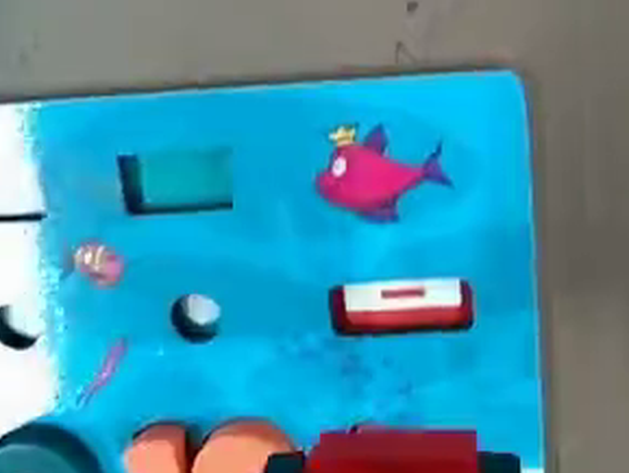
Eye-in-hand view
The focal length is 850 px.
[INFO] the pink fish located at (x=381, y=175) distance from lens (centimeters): 18.9
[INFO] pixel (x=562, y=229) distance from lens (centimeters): 18.9
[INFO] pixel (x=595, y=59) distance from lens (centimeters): 17.7
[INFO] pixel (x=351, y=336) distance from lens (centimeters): 20.3
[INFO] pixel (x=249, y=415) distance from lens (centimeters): 21.3
